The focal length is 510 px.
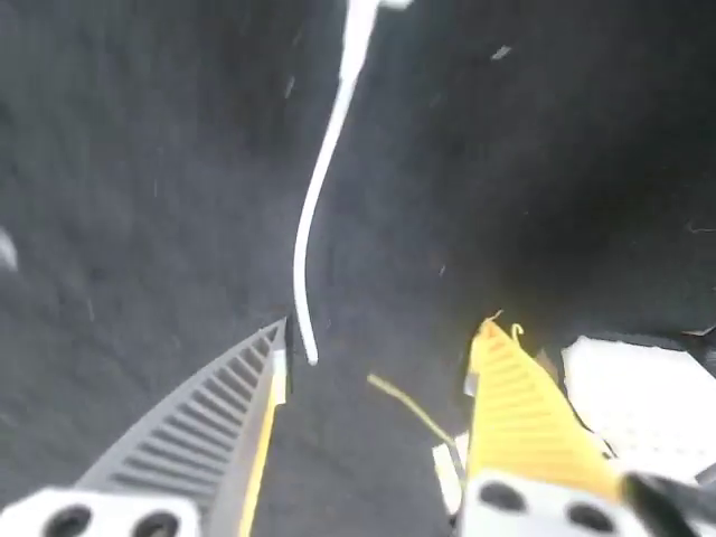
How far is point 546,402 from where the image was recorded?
97mm

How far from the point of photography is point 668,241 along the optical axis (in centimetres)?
17.4

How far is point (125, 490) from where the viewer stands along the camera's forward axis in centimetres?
7.6

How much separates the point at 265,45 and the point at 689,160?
0.135 metres

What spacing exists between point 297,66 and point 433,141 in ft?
0.150

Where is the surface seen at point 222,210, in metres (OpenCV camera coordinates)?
(-0.039, -0.016, 0.160)

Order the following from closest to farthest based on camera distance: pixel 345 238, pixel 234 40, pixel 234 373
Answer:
pixel 234 373 < pixel 234 40 < pixel 345 238

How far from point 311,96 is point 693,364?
169 millimetres

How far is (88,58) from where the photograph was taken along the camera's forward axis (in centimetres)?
13.9

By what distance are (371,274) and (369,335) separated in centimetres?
2.5

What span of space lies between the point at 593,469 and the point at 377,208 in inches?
3.96

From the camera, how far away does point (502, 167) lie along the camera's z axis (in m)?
0.159

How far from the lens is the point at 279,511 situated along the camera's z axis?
22.5 cm

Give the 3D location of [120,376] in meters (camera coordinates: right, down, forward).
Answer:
(-0.082, 0.042, 0.188)

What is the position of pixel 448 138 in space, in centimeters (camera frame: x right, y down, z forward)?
(3.1, -3.7, 15.4)

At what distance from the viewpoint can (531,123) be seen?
153mm

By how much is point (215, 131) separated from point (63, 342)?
0.095 metres

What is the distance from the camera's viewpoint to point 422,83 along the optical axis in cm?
14.6

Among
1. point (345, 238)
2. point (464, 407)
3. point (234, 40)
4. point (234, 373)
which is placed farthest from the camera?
point (464, 407)

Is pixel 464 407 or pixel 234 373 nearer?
pixel 234 373

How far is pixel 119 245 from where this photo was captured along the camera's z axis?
164 millimetres

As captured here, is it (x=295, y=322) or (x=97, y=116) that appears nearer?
(x=97, y=116)

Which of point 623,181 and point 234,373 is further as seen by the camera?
point 623,181
